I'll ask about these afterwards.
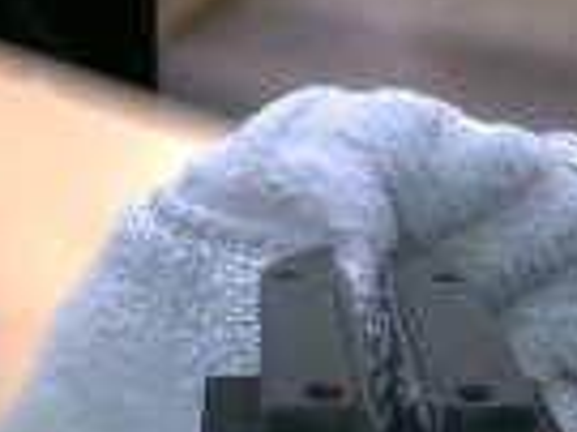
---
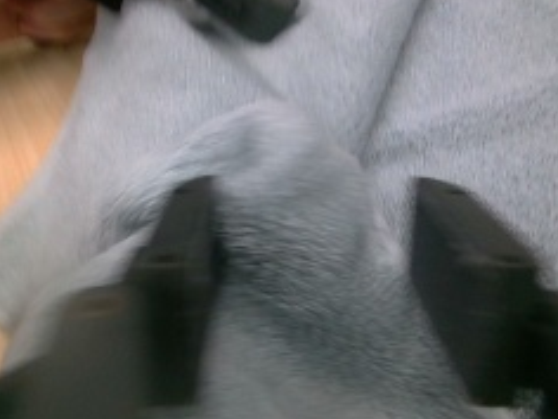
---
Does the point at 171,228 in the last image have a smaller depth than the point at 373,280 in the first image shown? Yes
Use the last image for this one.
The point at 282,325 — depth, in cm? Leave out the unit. 13.0
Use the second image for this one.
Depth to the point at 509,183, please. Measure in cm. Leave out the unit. 16.6
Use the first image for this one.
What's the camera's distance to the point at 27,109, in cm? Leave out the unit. 58.5
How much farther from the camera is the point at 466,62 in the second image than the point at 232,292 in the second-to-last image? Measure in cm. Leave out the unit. 5.8
